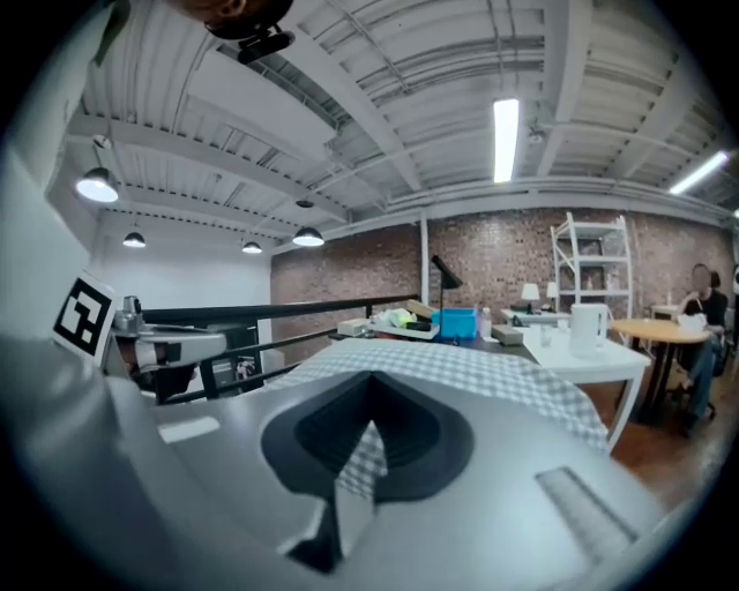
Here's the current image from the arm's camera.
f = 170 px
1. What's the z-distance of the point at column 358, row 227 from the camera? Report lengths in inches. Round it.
Approx. 155 in
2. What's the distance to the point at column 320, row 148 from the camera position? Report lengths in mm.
Approx. 1644 mm
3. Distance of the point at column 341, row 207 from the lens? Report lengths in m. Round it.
Approx. 3.80 m
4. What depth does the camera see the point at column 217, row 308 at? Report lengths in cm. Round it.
Approx. 67 cm
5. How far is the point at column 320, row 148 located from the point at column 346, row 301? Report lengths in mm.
Approx. 1774 mm
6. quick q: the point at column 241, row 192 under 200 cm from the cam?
No
